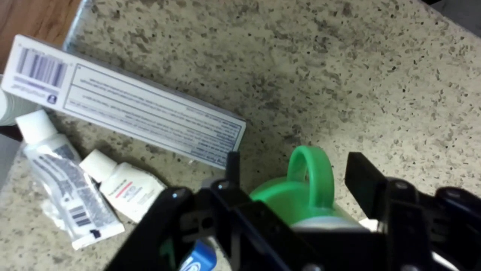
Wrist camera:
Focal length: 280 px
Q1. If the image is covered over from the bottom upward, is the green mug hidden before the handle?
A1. yes

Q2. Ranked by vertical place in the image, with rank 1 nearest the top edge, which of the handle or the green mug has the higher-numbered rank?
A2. the green mug

